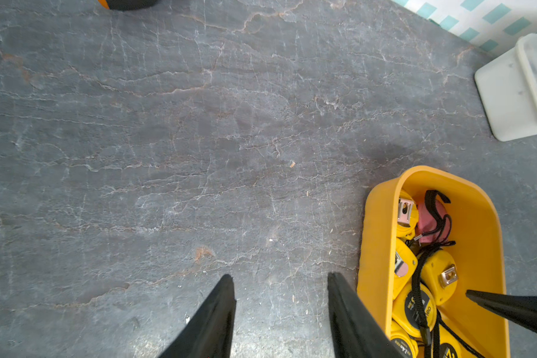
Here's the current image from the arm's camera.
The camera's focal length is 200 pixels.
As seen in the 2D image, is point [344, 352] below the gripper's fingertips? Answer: yes
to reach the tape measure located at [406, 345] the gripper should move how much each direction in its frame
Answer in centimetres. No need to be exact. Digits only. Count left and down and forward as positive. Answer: [-14, 16, 5]
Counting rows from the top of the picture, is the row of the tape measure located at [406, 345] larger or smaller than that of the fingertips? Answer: larger
